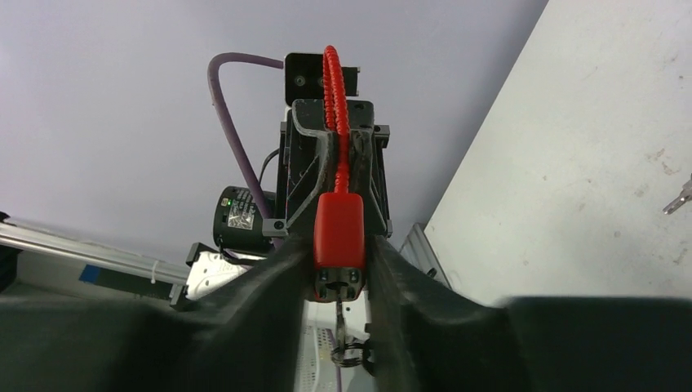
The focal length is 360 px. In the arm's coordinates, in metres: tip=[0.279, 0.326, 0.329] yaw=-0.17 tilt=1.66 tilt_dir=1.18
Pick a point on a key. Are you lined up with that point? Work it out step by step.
Key: pixel (685, 195)
Spot straight below the gripper: right of the picture
Offset right in the picture: about 0.036 m (measured parallel to the ground, though from here the point appears left of the landing spot)
Offset up in the picture: about 0.145 m
Picture right, in the arm's axes = (cos(yaw), sin(yaw)) = (cos(-0.17), sin(-0.17)) = (0.986, -0.169)
Picture up, in the arm's axes = (-sin(yaw), cos(yaw)) = (0.169, 0.986)
Move = offset right * picture right + offset up * picture up = 0.036 * (0.986, -0.169) + 0.145 * (0.169, 0.986) = (0.060, 0.137) m
Goal = tip + move = (0.279, 0.326) + (0.060, 0.137) = (0.339, 0.463) m
Length of the move = sqrt(0.060^2 + 0.137^2) = 0.150 m
Lined up (within 0.02 m)? 0.150 >= 0.02, so no
